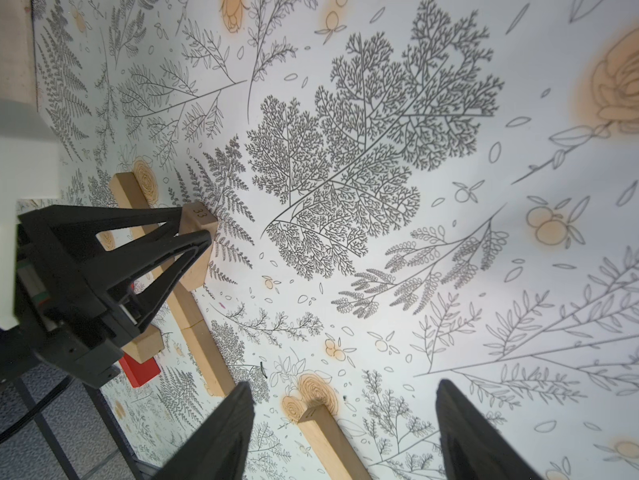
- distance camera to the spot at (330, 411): 21 cm
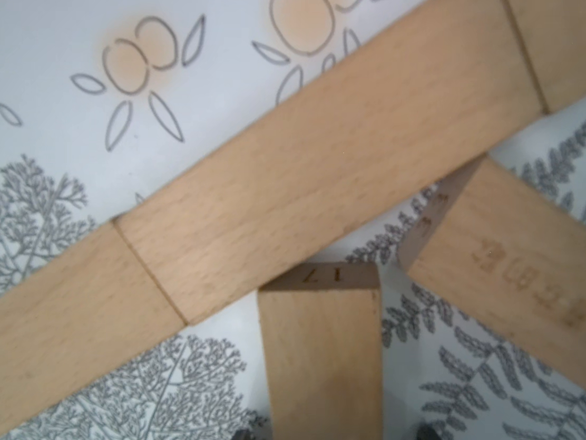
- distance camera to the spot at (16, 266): 9 cm
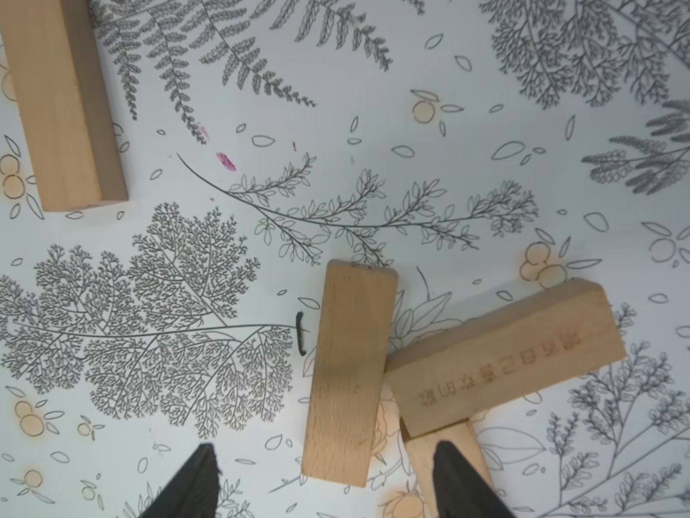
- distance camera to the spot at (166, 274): 14 cm
